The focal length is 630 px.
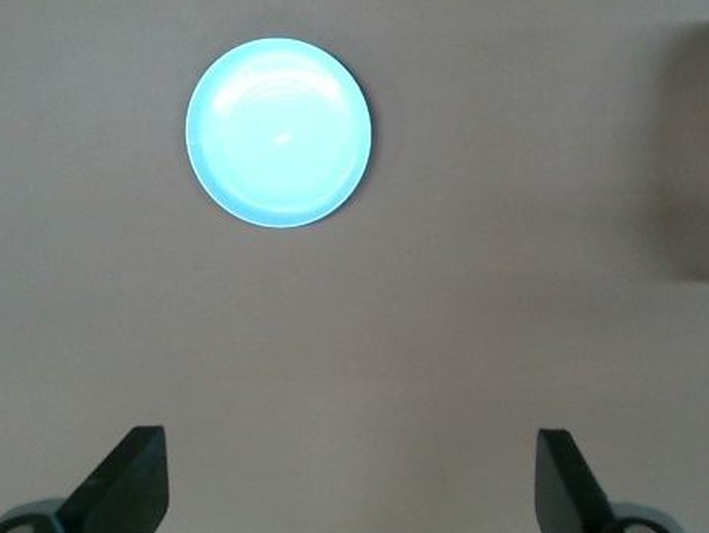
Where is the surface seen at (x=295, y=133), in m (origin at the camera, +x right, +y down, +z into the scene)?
(-0.059, -0.134, 0.628)

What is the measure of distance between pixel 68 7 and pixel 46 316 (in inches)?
12.90

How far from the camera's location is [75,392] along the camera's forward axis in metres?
0.722

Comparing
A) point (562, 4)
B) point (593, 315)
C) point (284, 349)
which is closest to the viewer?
point (562, 4)

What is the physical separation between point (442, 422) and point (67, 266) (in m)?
0.438

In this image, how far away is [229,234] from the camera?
26.16 inches

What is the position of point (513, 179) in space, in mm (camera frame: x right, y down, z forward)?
(161, -88, 622)

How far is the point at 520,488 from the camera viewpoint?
694 mm

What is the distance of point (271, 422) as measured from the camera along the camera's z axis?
0.706 metres

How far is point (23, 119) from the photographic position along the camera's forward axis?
2.167 feet

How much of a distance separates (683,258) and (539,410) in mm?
219

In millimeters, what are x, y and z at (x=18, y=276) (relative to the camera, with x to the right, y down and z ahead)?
(-363, 10, 699)

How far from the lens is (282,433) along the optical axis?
27.85 inches

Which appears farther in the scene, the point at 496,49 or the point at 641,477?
the point at 641,477

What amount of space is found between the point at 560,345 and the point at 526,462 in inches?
5.39

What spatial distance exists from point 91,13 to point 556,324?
22.49 inches

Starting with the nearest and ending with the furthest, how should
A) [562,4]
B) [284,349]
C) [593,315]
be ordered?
[562,4]
[593,315]
[284,349]

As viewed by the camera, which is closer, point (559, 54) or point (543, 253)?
point (559, 54)

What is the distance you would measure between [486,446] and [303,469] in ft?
0.668

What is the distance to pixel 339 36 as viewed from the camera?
0.609 m

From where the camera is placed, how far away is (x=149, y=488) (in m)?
0.149

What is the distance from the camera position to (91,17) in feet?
2.067
